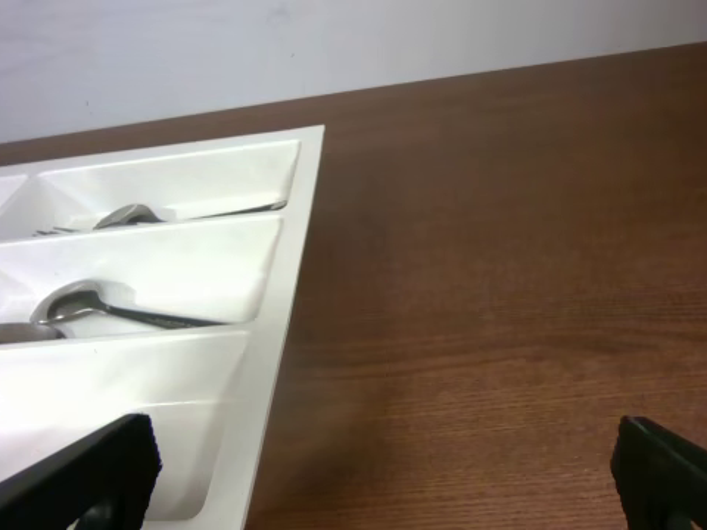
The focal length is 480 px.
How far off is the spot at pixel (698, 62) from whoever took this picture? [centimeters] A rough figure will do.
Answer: 50
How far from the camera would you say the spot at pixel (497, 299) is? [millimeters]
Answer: 303
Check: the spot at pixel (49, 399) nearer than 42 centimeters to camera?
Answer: yes
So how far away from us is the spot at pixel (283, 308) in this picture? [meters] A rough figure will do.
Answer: 0.25
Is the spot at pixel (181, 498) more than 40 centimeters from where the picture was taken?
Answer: no
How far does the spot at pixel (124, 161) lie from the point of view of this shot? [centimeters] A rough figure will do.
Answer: 43
